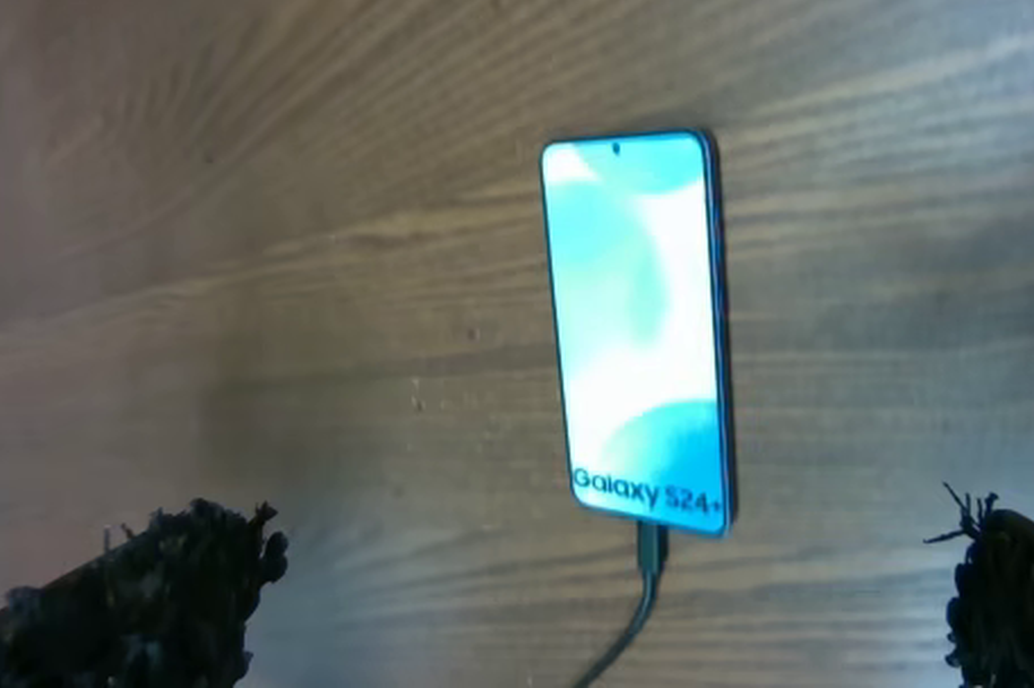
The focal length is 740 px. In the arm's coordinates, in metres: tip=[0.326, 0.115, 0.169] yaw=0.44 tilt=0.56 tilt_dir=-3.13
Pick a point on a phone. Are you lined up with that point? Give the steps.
Phone: pixel (632, 186)
Spot straight below the gripper: (881, 288)
Gap right in the image ≈ -0.092 m
Gap up in the image ≈ 0.030 m
Image right, in the arm's axes = (cos(yaw), sin(yaw)) = (cos(0.44), sin(0.44)) = (0.905, 0.426)
Image up, in the arm's axes = (-sin(yaw), cos(yaw)) = (-0.426, 0.905)
Move = gap right × image right + gap up × image up = -0.092 × (0.905, 0.426) + 0.030 × (-0.426, 0.905) = (-0.096, -0.012) m
Target = tip + move = (0.326, 0.115) + (-0.096, -0.012) = (0.230, 0.103) m
Distance to move = √((-0.096)² + (-0.012)²) = 0.097 m
Lined up (within 0.02 m)? 0.097 ≥ 0.02, so no
